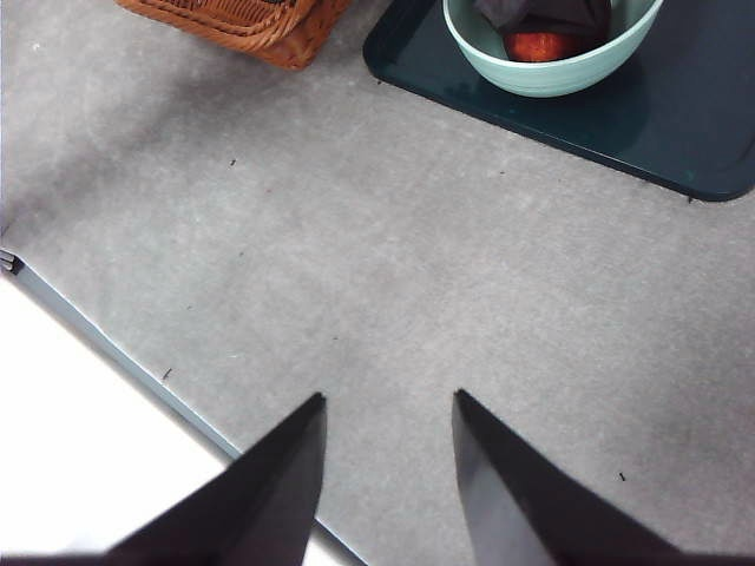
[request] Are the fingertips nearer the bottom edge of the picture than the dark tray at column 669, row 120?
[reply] Yes
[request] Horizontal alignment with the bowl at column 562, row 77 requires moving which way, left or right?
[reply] Right
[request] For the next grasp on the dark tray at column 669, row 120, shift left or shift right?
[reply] Right
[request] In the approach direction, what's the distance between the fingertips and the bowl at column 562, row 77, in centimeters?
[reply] Approx. 19.3 cm
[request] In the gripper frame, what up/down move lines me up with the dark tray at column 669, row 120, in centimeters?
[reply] Up: 4.8 cm
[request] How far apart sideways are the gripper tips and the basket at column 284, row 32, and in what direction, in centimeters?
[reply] Left: 6.6 cm
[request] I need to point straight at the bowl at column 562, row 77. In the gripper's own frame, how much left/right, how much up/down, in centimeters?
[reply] Right: 9.0 cm / up: 7.1 cm
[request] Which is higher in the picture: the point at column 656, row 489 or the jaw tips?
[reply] The jaw tips
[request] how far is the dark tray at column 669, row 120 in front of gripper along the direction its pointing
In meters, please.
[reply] Approx. 0.210 m
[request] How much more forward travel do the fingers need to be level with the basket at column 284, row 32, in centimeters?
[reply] Approx. 27.4 cm
